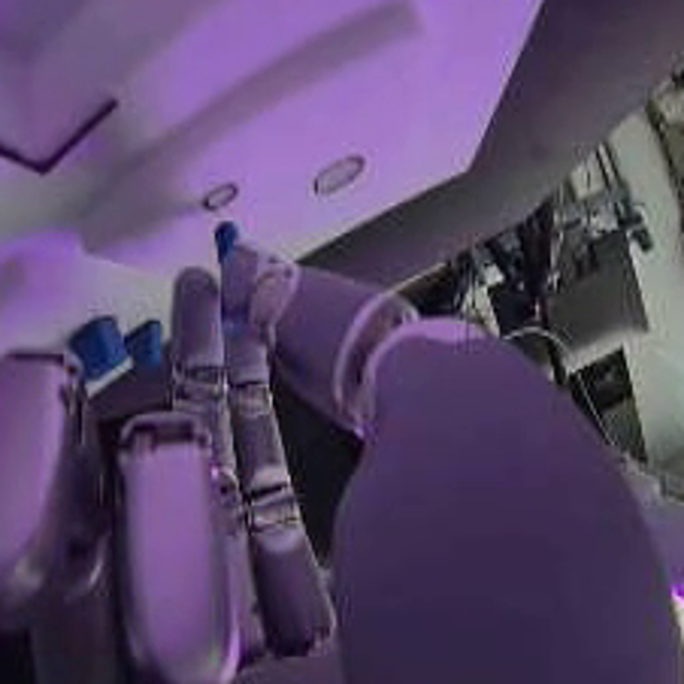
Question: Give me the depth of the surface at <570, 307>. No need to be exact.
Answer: About 57 inches

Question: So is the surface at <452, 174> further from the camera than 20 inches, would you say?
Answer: No

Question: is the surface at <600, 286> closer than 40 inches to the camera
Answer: No

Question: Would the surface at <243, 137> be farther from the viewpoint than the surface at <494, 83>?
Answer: No

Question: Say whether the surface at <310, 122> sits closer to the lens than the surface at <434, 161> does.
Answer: Yes

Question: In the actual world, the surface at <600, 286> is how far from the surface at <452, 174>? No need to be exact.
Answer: About 58 inches

